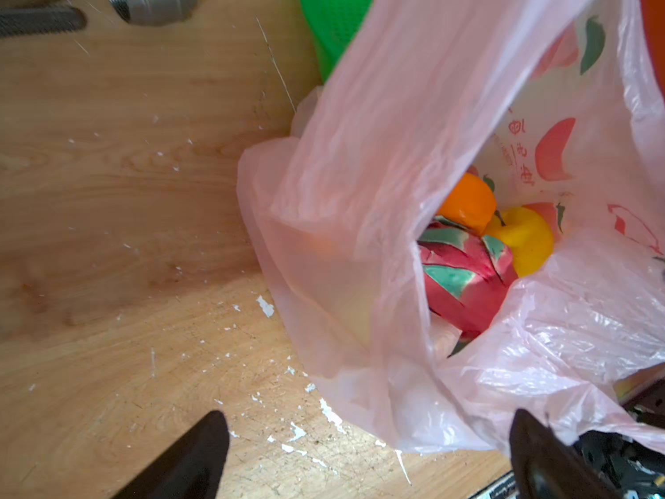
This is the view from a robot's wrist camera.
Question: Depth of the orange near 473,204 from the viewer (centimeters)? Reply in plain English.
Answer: About 29.2 centimetres.

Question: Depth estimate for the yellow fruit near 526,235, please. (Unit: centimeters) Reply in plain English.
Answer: Its depth is about 30.2 centimetres.

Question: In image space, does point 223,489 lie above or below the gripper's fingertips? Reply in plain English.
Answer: Point 223,489 appears below the gripper's fingertips in the camera image.

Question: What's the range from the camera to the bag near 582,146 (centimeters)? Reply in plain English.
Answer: Looks like 21.6 centimetres.

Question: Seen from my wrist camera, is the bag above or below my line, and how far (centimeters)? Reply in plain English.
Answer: That's 5.7 centimetres up, gripper frame.

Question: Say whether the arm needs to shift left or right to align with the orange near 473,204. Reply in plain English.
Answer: Right, I think.

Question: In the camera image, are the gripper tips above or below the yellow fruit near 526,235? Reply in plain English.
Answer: In the camera image, the gripper tips are below the yellow fruit near 526,235.

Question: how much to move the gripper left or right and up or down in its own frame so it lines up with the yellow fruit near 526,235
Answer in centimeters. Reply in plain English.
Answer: Move the gripper 16.4 centimetres right and 3.0 centimetres down.

